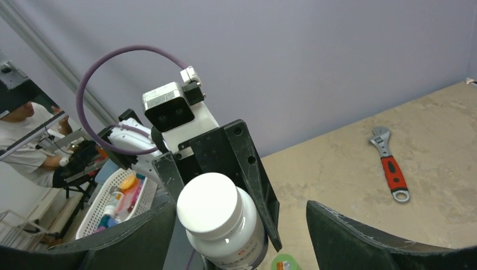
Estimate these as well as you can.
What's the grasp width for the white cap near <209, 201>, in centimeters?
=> about 3.8 centimeters
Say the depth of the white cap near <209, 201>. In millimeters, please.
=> about 147 millimeters
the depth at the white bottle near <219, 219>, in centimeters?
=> about 13.9 centimeters
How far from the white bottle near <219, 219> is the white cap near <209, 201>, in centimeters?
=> about 1.3 centimeters
